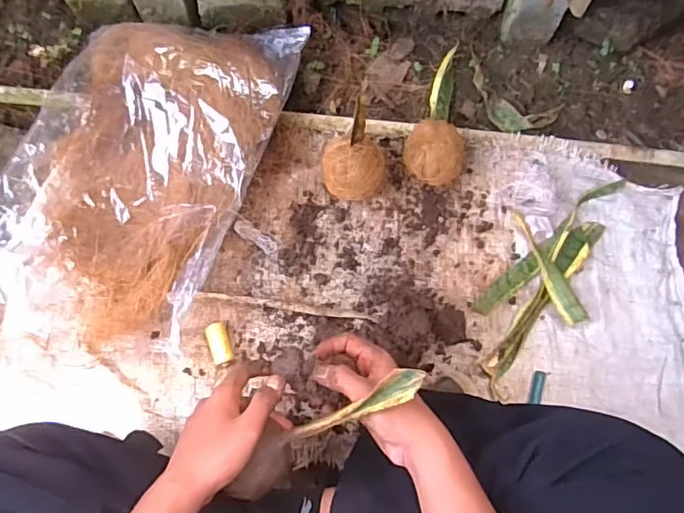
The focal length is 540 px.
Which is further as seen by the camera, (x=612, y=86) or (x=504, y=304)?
(x=612, y=86)

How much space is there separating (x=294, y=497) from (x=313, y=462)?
0.070 m

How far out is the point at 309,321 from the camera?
706mm

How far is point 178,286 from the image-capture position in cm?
66.7

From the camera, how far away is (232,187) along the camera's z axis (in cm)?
68.5

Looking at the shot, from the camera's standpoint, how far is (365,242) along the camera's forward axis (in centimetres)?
74.1

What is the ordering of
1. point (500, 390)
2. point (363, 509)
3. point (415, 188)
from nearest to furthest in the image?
point (363, 509) < point (500, 390) < point (415, 188)

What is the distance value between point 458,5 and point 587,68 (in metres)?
0.220

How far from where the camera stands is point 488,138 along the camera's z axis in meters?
0.770

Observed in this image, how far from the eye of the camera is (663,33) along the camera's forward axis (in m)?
0.798

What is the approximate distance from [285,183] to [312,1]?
0.269 m

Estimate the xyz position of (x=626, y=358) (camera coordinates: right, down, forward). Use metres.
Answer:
(0.375, 0.134, 0.708)

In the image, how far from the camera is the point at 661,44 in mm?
802

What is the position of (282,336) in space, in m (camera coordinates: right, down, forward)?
(-0.078, 0.104, 0.704)

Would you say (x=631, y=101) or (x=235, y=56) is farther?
(x=631, y=101)

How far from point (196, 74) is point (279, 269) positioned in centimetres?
27.2

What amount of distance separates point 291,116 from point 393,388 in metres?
0.456

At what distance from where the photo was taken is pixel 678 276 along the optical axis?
0.731 meters

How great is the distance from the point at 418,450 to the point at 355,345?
0.116m

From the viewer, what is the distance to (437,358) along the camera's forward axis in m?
0.696

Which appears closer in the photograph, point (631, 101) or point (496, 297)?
point (496, 297)

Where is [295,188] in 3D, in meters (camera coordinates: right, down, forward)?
(-0.065, -0.094, 0.749)

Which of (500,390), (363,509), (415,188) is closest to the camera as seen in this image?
(363,509)
